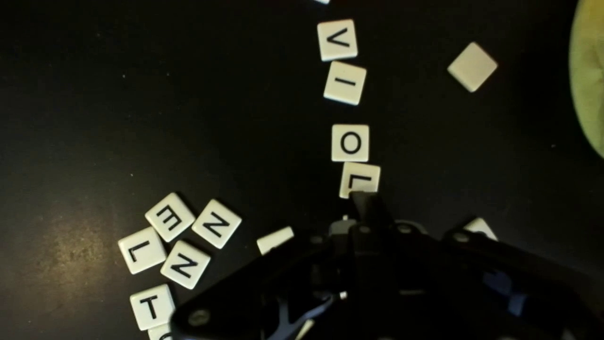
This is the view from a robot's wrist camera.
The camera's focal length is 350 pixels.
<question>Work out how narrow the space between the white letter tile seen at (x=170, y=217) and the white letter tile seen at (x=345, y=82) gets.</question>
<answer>8.9 centimeters</answer>
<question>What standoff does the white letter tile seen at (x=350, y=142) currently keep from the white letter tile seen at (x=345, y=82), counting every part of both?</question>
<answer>1.1 centimeters</answer>
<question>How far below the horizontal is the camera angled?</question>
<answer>89 degrees</answer>
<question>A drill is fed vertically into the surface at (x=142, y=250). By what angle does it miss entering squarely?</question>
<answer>1 degree</answer>
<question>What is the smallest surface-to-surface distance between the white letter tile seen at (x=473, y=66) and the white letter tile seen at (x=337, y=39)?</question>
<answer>4.7 centimeters</answer>
